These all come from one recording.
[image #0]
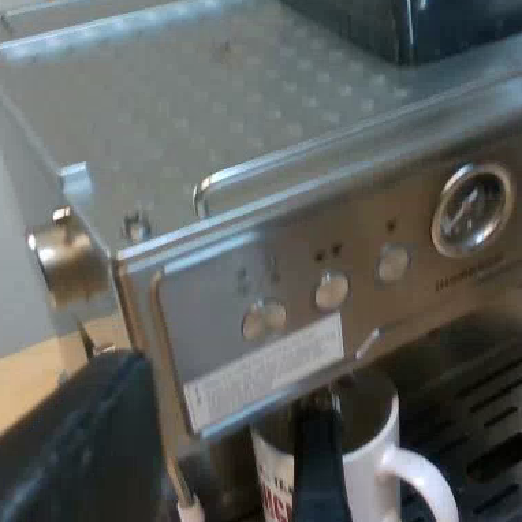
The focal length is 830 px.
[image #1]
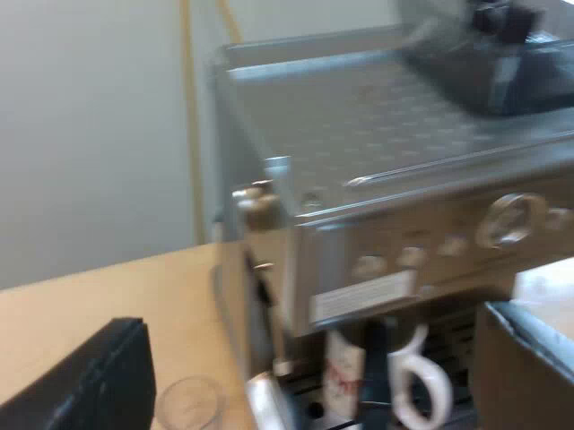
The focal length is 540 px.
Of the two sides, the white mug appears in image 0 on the right.
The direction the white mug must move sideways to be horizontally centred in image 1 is left.
